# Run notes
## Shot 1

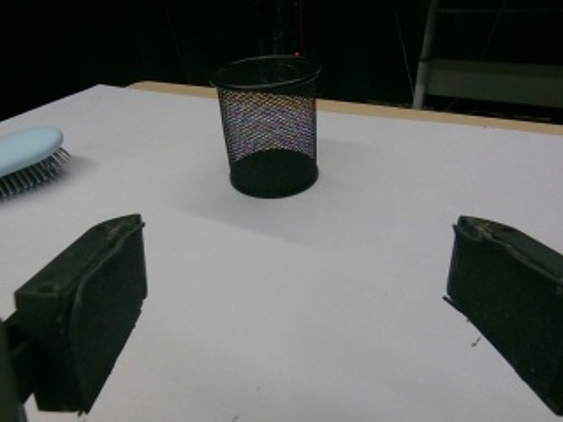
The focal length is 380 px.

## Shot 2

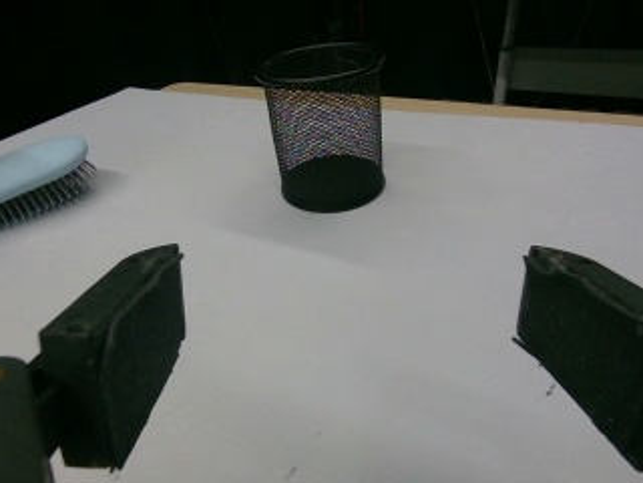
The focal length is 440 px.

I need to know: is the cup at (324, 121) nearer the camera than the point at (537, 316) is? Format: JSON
{"answer": false}
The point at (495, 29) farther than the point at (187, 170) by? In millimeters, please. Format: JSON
{"answer_mm": 1242}
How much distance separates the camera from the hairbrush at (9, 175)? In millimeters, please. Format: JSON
{"answer_mm": 343}
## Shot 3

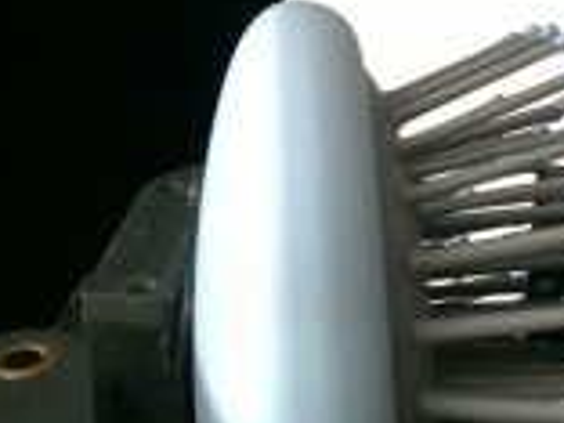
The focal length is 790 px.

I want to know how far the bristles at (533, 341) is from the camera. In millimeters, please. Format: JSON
{"answer_mm": 83}
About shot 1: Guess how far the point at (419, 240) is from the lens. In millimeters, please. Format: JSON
{"answer_mm": 278}
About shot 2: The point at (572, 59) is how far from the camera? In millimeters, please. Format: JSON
{"answer_mm": 1434}
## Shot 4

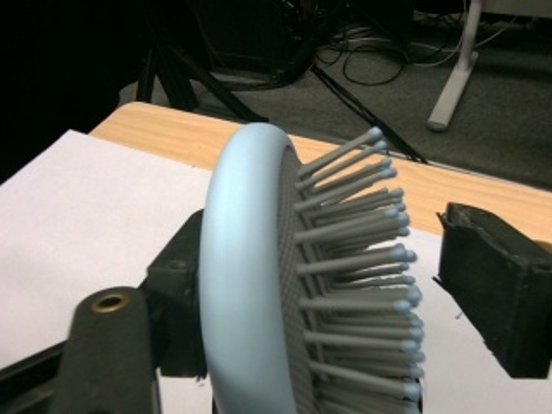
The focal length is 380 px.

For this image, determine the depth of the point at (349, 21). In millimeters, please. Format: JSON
{"answer_mm": 1846}
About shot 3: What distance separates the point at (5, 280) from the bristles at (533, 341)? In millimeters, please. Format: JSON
{"answer_mm": 1178}
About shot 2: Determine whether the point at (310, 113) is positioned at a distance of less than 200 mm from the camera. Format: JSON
{"answer": false}
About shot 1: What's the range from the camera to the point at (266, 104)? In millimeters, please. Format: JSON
{"answer_mm": 284}
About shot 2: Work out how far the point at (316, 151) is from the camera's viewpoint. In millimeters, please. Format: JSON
{"answer_mm": 296}
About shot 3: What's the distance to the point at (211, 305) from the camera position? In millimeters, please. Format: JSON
{"answer_mm": 70}
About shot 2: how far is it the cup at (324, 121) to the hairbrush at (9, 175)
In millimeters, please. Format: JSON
{"answer_mm": 261}
